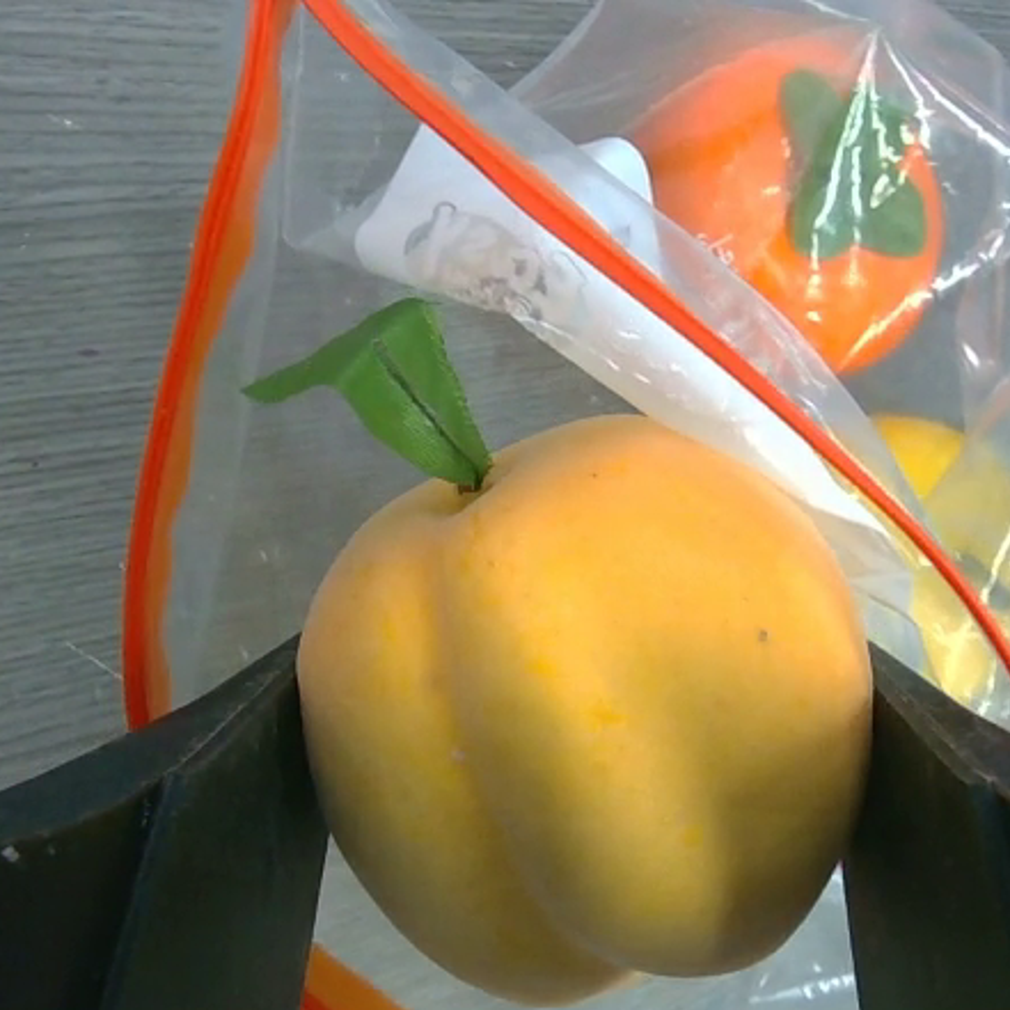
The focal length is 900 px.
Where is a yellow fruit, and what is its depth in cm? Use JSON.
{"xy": [585, 676], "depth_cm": 9.6}
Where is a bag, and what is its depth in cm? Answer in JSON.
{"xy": [784, 227], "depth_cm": 20.1}
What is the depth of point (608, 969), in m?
0.109
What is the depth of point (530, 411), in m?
0.235
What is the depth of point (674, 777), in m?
0.096
